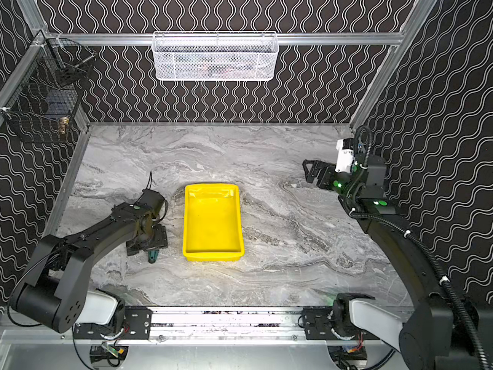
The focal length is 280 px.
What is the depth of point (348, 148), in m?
0.721
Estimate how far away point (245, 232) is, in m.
0.924
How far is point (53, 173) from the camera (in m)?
1.037
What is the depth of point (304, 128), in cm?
122.4
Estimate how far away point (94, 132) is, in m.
1.204
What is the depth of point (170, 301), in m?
0.799
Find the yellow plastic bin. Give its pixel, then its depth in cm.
(213, 226), 92.7 cm
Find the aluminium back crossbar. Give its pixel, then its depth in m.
(52, 40), 0.928 m
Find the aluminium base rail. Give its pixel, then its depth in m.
(171, 325), 0.771 m
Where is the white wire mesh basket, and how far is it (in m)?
(214, 56), 0.616 m
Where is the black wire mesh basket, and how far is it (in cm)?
(47, 99), 92.5 cm
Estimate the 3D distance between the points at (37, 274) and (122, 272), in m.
0.438
